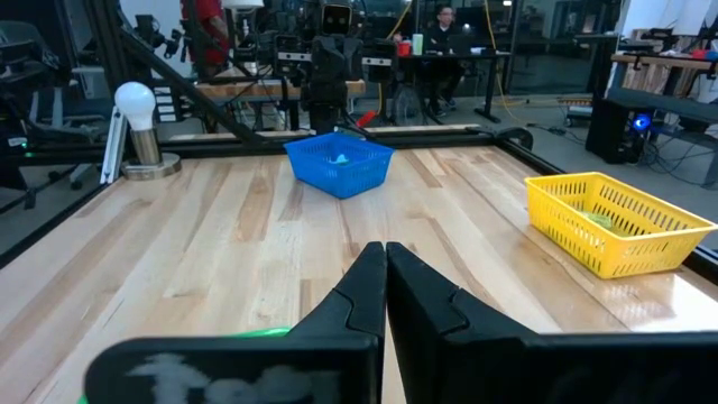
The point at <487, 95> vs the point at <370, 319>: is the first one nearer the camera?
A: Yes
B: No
B
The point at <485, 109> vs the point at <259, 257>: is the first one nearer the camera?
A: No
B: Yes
A
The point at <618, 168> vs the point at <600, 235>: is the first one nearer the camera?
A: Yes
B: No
B
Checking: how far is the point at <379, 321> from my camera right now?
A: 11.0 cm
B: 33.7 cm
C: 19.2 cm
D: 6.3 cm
D
